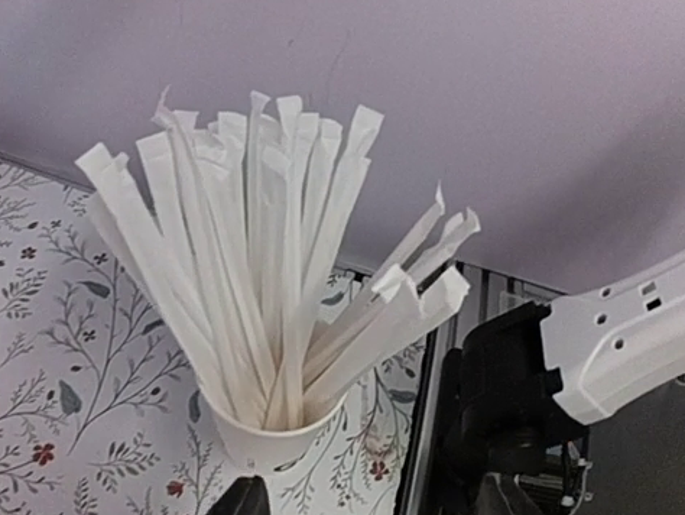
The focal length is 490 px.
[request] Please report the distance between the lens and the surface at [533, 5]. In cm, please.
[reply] 32.3 cm
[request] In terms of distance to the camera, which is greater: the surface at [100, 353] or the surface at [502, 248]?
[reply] The surface at [502, 248]
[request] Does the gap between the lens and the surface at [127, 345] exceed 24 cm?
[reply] Yes
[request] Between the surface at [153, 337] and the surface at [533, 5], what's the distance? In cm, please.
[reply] 40.4 cm
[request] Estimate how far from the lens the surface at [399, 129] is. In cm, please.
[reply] 42.9 cm
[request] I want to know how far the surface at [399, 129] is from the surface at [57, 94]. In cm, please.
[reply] 39.3 cm
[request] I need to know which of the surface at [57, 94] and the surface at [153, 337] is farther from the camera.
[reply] The surface at [57, 94]
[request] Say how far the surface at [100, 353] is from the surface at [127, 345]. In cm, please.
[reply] 2.5 cm
